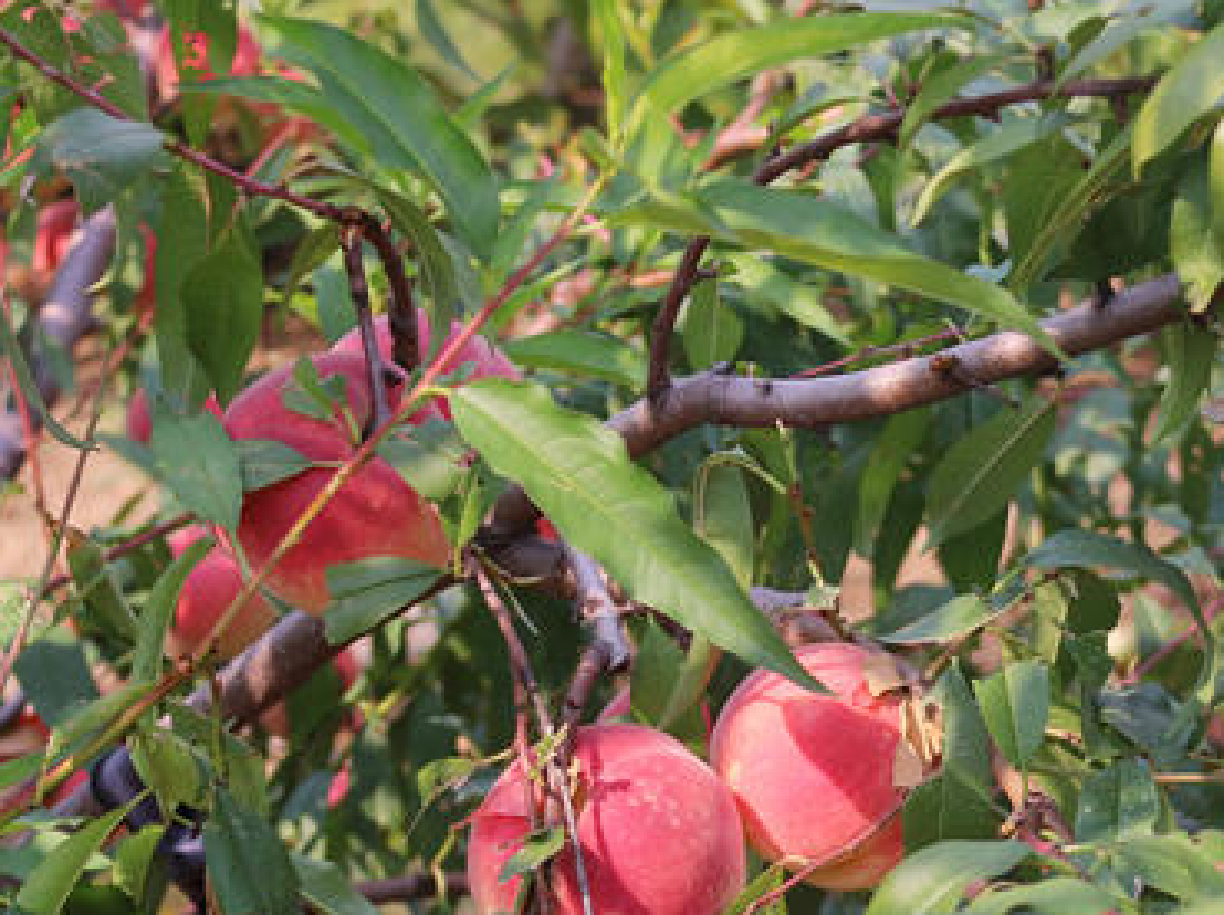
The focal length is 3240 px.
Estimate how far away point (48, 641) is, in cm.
114.6
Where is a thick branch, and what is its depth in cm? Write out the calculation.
Location: (854, 396)
Edges: (476, 542), (1179, 290)
Size in the image = sqrt((1179 - 476)**2 + (542 - 290)**2) = 747 px
True size ~ 21.1 cm
Depth = focal length * true size / size in the image = 3240 * 21.1 / 747 = 91.5 cm
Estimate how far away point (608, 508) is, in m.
0.77
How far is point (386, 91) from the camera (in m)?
0.80
